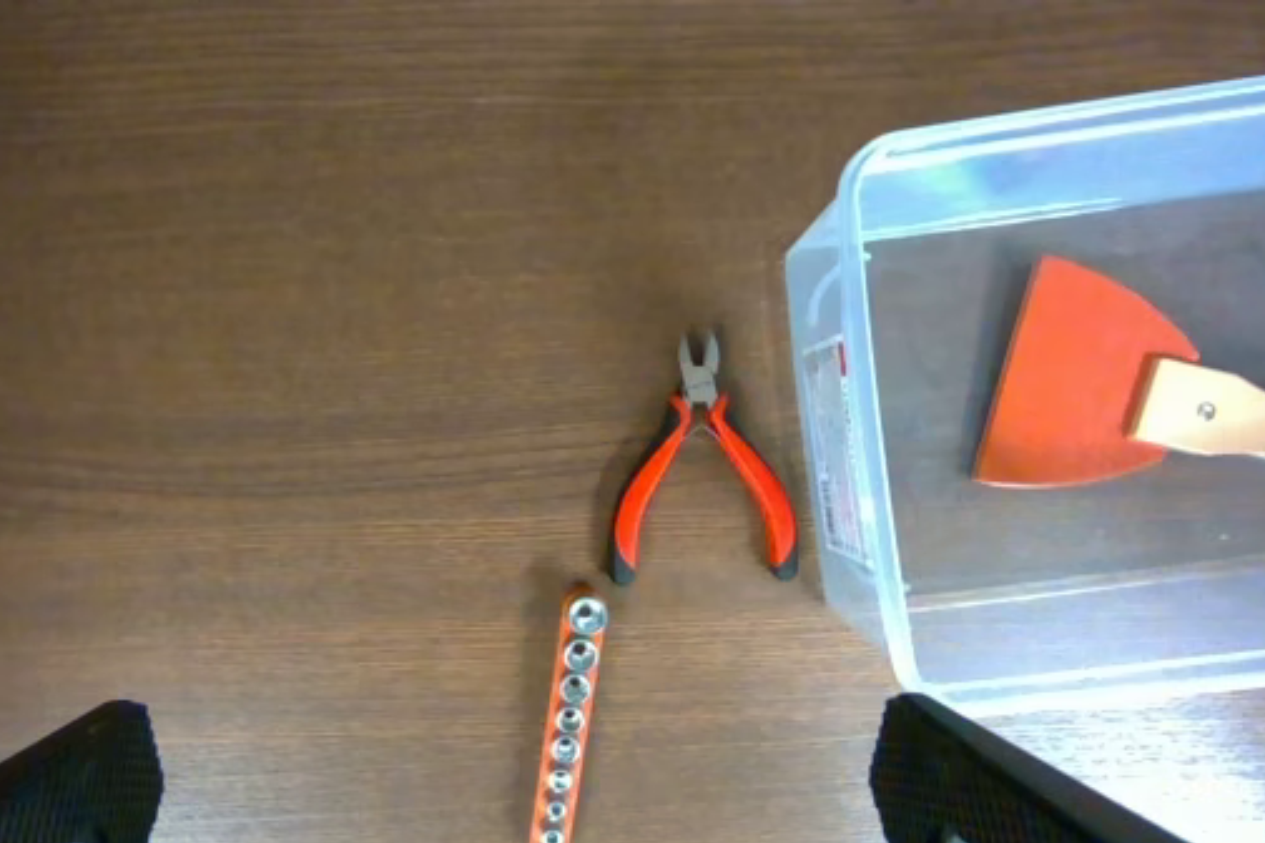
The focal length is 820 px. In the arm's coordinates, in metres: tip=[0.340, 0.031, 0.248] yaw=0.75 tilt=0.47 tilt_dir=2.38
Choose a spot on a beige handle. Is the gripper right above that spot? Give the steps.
Beige handle: pixel (1208, 415)
Going straight down, the gripper lands at: (538, 539)
Offset right in the image ≈ 0.278 m
Offset up in the image ≈ 0.056 m
Image right, in the arm's axes = (cos(yaw), sin(yaw)) = (cos(0.75), sin(0.75)) = (0.732, 0.682)
Image up, in the arm's axes = (-sin(yaw), cos(yaw)) = (-0.682, 0.732)
Move = offset right · image right + offset up · image up = 0.278 · (0.732, 0.682) + 0.056 · (-0.682, 0.732) = (0.165, 0.231) m
Target = tip + move = (0.340, 0.031) + (0.165, 0.231) = (0.505, 0.262) m
Length of the move = √(0.165² + 0.231²) = 0.284 m
Lined up (within 0.02 m)? 0.284 ≥ 0.02, so no
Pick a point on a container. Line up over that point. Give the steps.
Container: pixel (1113, 590)
Going straight down, the gripper lands at: (538, 539)
Offset right in the image ≈ 0.250 m
Offset up in the image ≈ -0.020 m
Image right, in the arm's axes = (cos(yaw), sin(yaw)) = (cos(0.75), sin(0.75)) = (0.732, 0.682)
Image up, in the arm's axes = (-sin(yaw), cos(yaw)) = (-0.682, 0.732)
Move = offset right · image right + offset up · image up = 0.250 · (0.732, 0.682) + (-0.020) · (-0.682, 0.732) = (0.197, 0.156) m
Target = tip + move = (0.340, 0.031) + (0.197, 0.156) = (0.537, 0.187) m
Length of the move = √(0.197² + 0.156²) = 0.251 m
Lined up before the move (within 0.02 m)? 0.251 ≥ 0.02, so no
